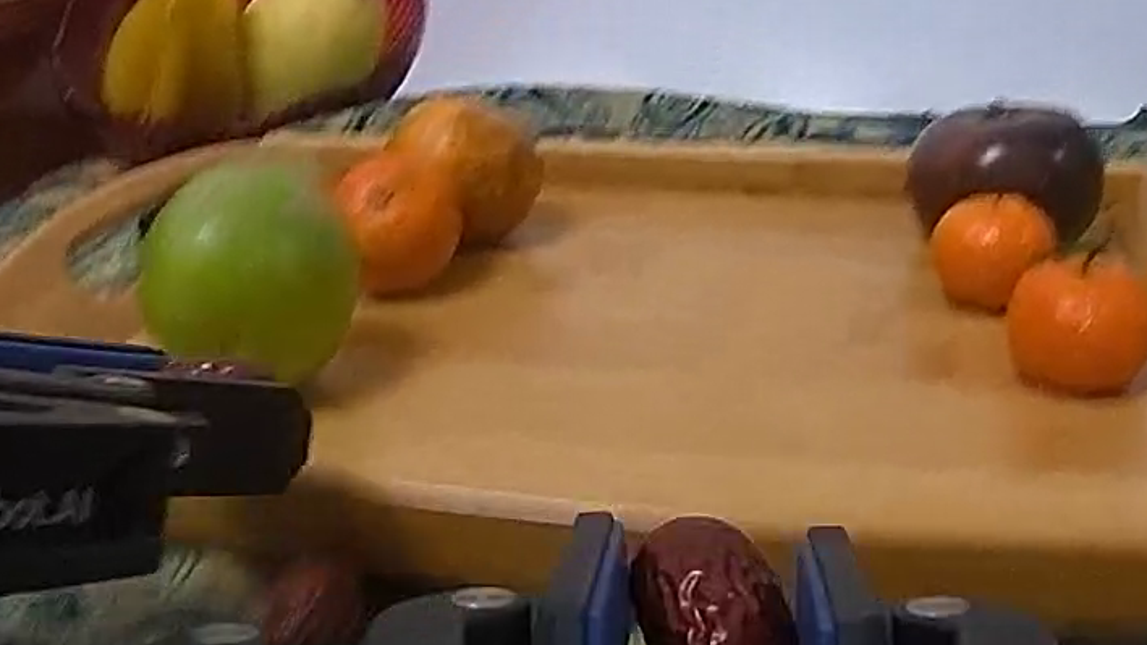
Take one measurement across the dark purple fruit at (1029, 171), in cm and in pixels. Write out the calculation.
Real span ≈ 6.3 cm
Endpoints: (910, 165), (1102, 176)
Span in pixels = sqrt((1102 - 910)^2 + (176 - 165)^2) = 192 px
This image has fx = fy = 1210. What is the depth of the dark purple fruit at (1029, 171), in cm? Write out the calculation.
Distance = focal length * real span / span in pixels = 1210 * 6.3 / 192 = 39.7 cm
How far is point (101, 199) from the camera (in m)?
0.360
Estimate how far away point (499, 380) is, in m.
0.311
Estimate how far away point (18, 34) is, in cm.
62.7
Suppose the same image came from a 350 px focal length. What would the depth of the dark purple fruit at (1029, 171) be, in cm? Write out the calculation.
Distance = focal length * real span / span in pixels = 350 * 6.3 / 192 = 11.5 cm
